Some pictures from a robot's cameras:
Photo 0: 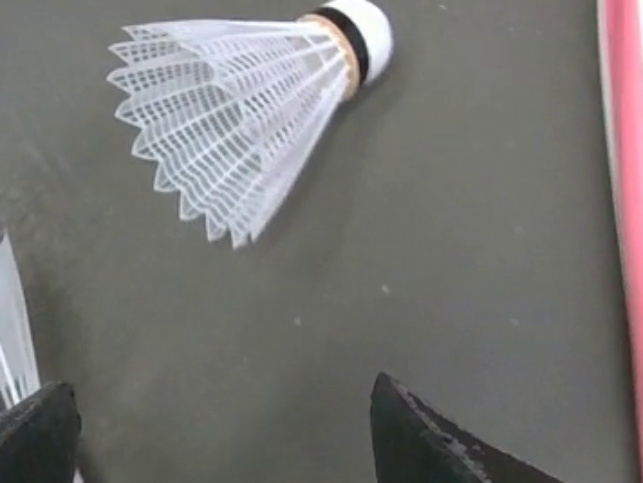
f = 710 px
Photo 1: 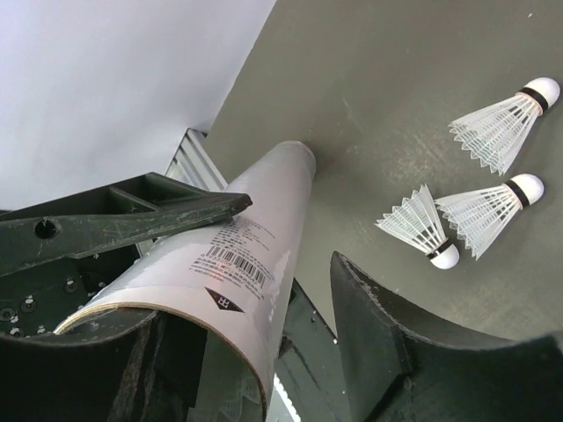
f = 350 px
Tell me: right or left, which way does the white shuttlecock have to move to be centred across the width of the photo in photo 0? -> right
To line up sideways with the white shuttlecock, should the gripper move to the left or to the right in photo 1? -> right
